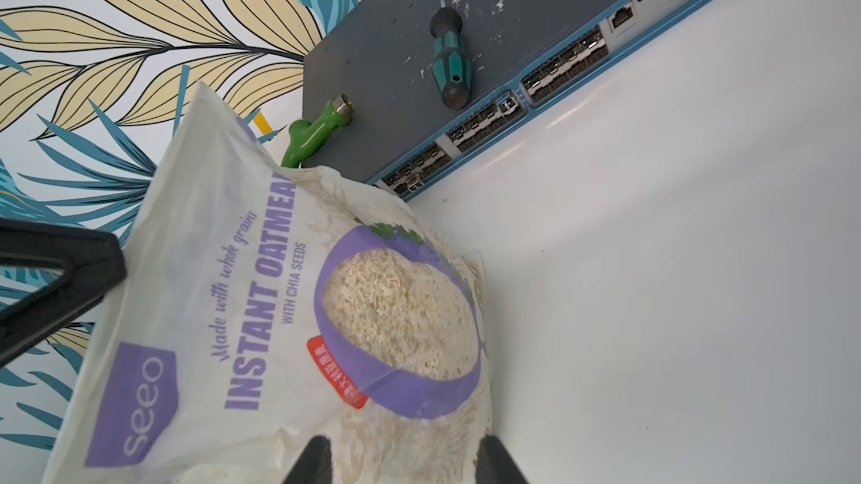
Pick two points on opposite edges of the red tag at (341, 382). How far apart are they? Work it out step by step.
True size ≈ 3.4 cm
Endpoints: (310, 339), (361, 408)
Size in the image = √((361 - 310)² + (408 - 339)²) = 86 px
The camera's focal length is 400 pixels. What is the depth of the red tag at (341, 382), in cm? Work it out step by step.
Depth = focal length · true size / size in the image = 400 · 3.4 / 86 = 15.8 cm
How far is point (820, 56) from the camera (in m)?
0.211
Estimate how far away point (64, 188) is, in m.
0.677
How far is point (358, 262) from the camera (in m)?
0.178
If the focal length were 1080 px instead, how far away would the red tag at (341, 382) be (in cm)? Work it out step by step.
Depth = focal length · true size / size in the image = 1080 · 3.4 / 86 = 42.7 cm
